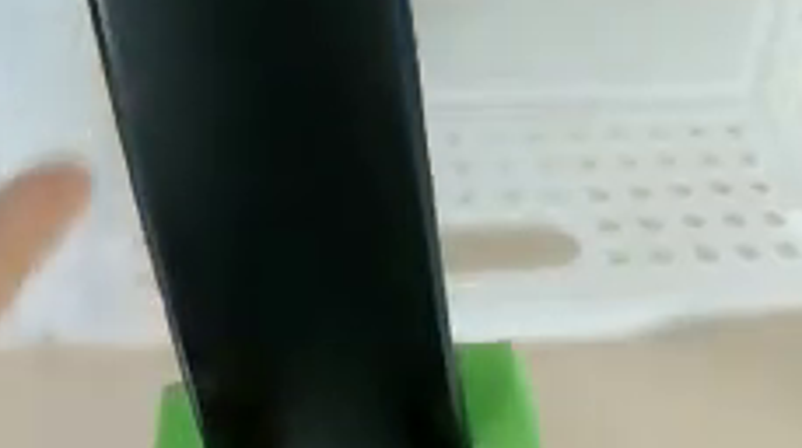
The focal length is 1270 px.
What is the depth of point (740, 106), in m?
0.36
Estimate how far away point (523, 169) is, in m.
0.34
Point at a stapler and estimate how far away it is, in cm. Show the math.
Pixel: (253, 103)
Opposite edges: (129, 162), (420, 123)
Size in the image = sqrt((420 - 129)^2 + (162 - 123)^2) = 294 px
Real size: about 2.6 cm
Depth = focal length * real size / size in the image = 1270 * 2.6 / 294 = 11.2 cm
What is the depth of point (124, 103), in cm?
10.9
